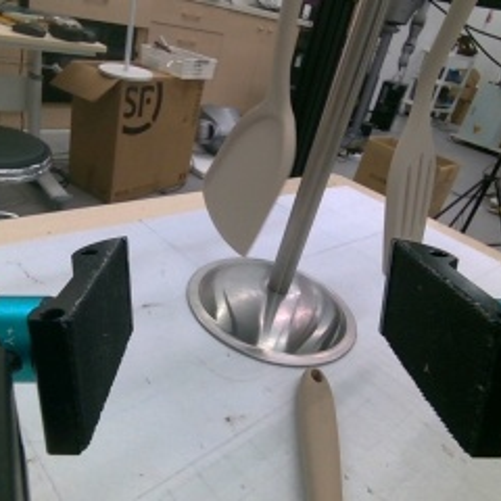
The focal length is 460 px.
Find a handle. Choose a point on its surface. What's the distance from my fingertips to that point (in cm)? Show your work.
Where the fingertips would meet: at (253, 280), depth ≈ 11.4 cm
Handle: at (318, 420), depth ≈ 27.5 cm
Forward = object depth - fingertip depth = 27.5 - 11.4 = 16.1 cm
Right of the fingertips ≈ 5.3 cm
Down from the fingertips ≈ 9.6 cm
Straight-line distance = √(forward² + right² + down²) = √(16.1² + 5.3² + 9.6²) = 19.5 cm
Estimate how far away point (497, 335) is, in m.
0.07
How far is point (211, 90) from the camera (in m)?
3.10
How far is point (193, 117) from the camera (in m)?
2.06
